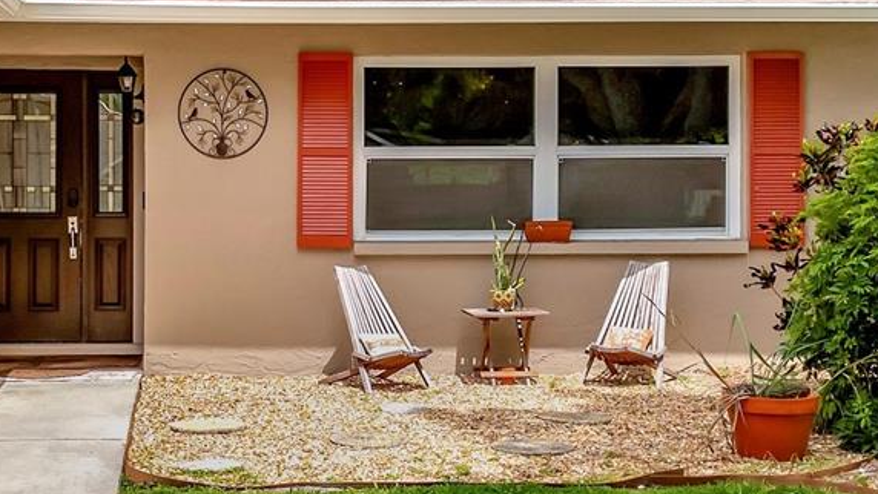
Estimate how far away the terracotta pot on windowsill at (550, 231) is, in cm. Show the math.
Edge pixels: (523, 231), (573, 230)
True span ~ 35.9 cm
Span in pixels = sqrt((573 - 523)**2 + (231 - 230)**2) = 50 px
Focal length ~ 1220 px
Distance = focal length * true span / span in pixels = 1220 * 35.9 / 50 = 876.0 cm
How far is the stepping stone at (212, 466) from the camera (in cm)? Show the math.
Edge pixels: (172, 466), (243, 466)
True span ~ 34.4 cm
Span in pixels = 243 - 172 = 71 px
Distance = focal length * true span / span in pixels = 1220 * 34.4 / 71 = 591.1 cm
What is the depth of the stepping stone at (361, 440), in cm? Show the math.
Edge pixels: (330, 441), (401, 441)
True span ~ 38.4 cm
Span in pixels = 401 - 330 = 71 px
Distance = focal length * true span / span in pixels = 1220 * 38.4 / 71 = 659.8 cm
